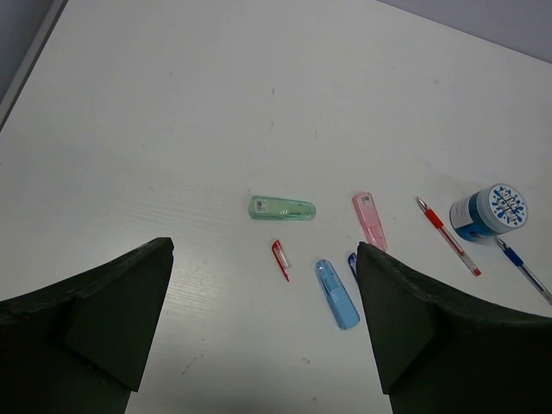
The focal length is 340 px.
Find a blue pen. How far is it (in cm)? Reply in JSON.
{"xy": [506, 249], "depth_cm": 49.2}
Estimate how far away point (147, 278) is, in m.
0.12
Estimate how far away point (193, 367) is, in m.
0.35
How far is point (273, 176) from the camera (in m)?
0.44
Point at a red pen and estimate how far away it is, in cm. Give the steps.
Pixel: (428, 211)
Opposite edges: (416, 197), (478, 274)
Span in pixels = √((478 − 416)² + (274 − 197)²) = 99 px
Real span ≈ 13.6 cm
Depth = focal length × real span / span in pixels = 340 × 13.6 / 99 = 46.7 cm
